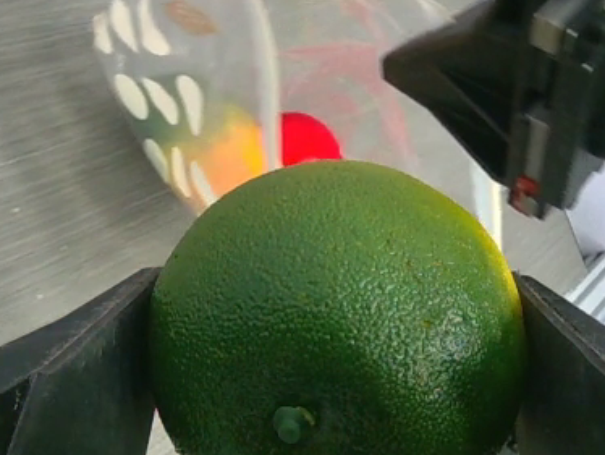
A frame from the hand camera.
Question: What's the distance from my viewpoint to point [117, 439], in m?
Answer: 0.114 meters

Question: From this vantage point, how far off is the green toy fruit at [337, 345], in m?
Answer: 0.102 meters

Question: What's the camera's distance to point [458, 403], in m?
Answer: 0.102 meters

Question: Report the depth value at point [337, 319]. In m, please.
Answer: 0.102 meters

